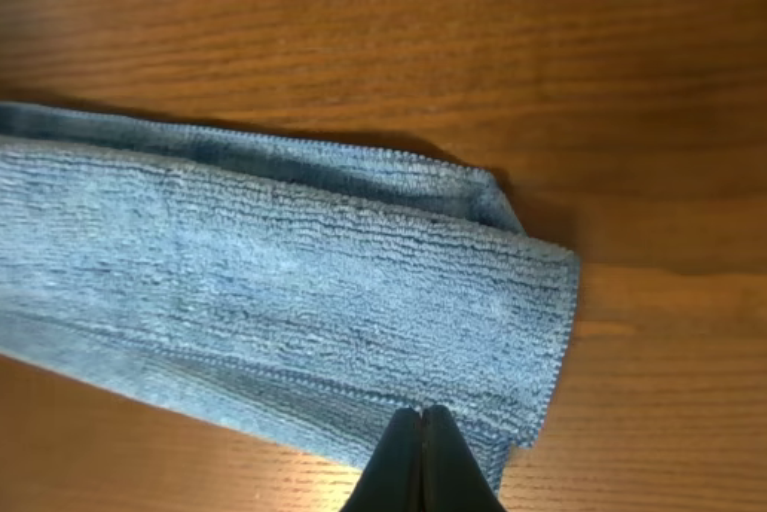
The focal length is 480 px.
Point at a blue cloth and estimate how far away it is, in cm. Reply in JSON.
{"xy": [286, 285], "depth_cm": 18.1}
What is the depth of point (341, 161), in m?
0.180
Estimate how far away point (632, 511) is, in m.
0.171
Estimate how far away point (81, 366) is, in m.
0.205
